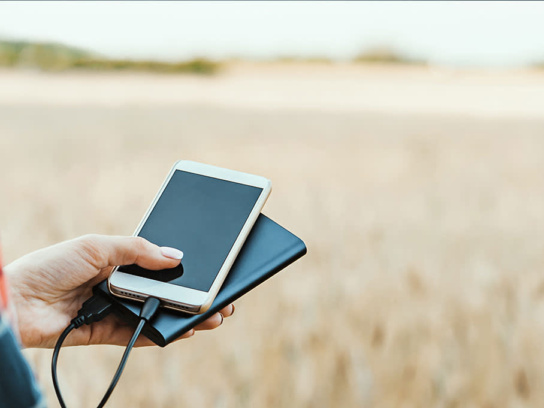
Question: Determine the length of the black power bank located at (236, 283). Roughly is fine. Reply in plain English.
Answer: My estimate is 13 cm.

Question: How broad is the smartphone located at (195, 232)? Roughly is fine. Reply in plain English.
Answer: It measures about 7 cm.

